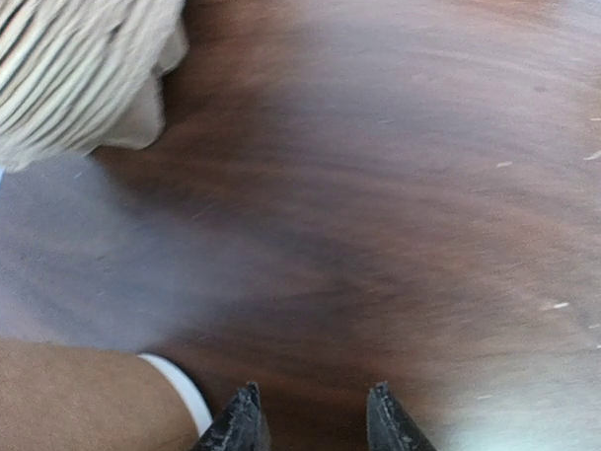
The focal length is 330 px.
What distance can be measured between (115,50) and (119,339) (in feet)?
0.361

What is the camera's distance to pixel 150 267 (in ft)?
0.403

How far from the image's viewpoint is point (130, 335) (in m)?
0.119

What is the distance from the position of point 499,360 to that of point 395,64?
0.112 m

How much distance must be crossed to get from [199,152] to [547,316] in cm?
14.1

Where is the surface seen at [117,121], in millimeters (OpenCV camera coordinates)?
(-67, -38, 105)

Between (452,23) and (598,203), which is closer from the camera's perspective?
(598,203)

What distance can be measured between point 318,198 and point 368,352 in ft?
0.174

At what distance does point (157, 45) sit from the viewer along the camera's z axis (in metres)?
0.095

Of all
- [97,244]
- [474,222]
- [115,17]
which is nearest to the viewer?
[115,17]

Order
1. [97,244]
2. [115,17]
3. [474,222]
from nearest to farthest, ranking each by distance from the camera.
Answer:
1. [115,17]
2. [474,222]
3. [97,244]

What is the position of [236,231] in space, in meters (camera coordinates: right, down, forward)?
(-0.023, 0.002, 0.116)

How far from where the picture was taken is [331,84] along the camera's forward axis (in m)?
0.120

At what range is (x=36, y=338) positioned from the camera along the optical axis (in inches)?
5.34

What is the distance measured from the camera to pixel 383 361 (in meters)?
0.095

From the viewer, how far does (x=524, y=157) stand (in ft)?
0.315

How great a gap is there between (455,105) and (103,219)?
15.5cm

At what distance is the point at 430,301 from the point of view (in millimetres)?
95

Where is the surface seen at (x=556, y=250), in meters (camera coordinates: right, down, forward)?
(0.085, 0.008, 0.087)

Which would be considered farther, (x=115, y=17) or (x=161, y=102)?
(x=161, y=102)

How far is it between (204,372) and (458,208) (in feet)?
0.342

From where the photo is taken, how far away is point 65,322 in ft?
0.429

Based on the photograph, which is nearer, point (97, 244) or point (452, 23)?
point (452, 23)
